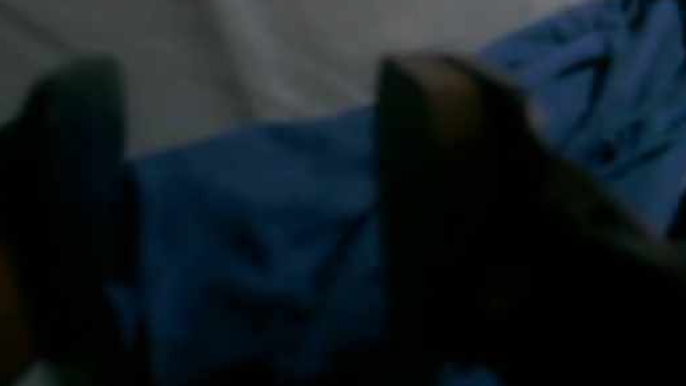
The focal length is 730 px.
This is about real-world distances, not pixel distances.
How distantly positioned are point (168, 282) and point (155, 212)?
22 mm

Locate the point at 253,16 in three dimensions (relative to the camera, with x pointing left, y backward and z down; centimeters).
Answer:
(3.4, -26.4, -6.6)

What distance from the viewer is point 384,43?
1.049 ft

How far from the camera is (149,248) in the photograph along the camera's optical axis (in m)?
0.214

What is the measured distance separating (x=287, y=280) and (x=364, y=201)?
0.186 ft

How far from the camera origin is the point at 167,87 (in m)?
0.235

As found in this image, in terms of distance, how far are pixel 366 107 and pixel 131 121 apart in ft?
0.377

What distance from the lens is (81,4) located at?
21.1cm

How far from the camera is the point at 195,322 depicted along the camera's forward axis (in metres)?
0.219

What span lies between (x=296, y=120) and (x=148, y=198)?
8.0 centimetres

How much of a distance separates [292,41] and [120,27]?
76 millimetres

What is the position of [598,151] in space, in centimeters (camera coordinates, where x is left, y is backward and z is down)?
(-14.2, -42.4, -2.4)

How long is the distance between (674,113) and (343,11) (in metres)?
0.295

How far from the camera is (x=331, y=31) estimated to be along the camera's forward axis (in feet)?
0.968

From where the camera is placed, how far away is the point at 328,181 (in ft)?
0.910

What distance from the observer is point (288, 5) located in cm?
27.7

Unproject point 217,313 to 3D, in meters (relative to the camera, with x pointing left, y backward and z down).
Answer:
(0.040, -0.225, 0.037)

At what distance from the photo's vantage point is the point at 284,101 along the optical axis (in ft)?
0.902
